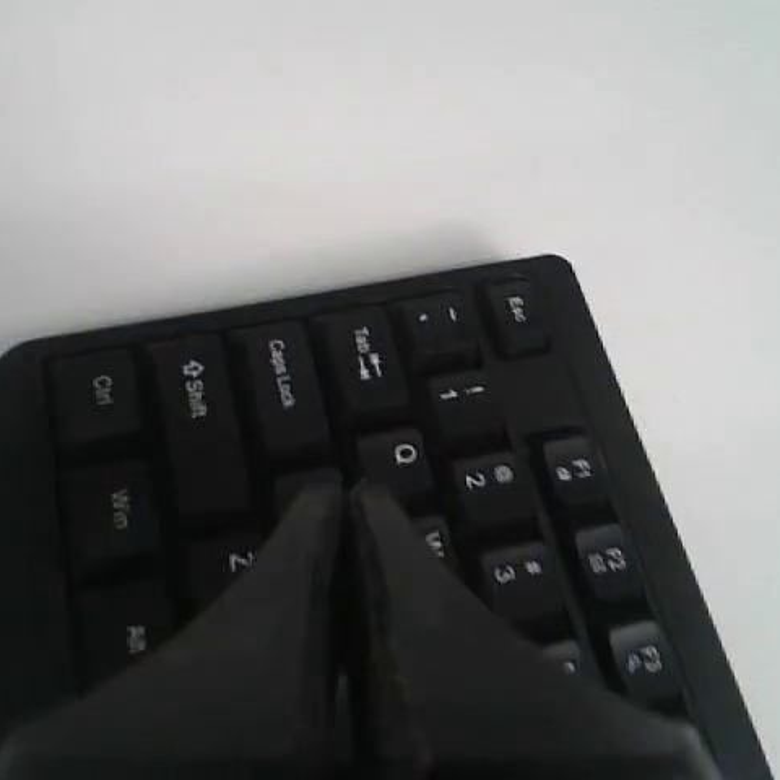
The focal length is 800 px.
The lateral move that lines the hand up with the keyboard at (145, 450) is 4.0cm left.
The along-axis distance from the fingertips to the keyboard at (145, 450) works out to 4.8cm.
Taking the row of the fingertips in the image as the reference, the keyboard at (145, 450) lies above it.
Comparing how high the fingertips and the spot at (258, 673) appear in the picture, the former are higher.
